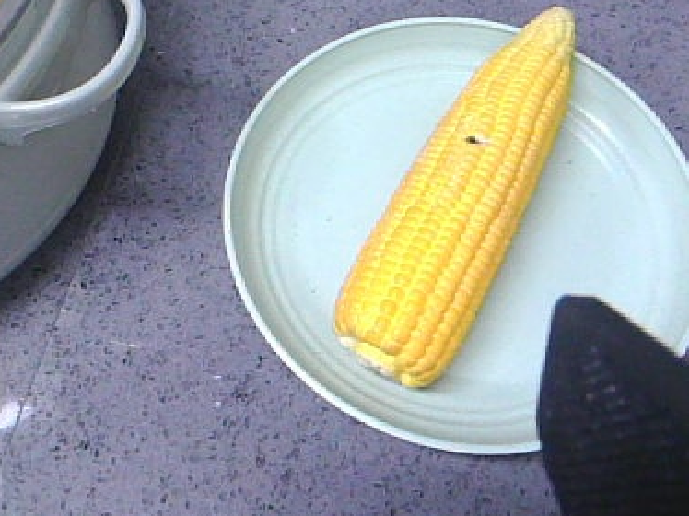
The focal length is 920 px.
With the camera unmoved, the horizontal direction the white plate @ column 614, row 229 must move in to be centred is left.
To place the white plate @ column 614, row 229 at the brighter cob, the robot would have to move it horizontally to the left in the image.
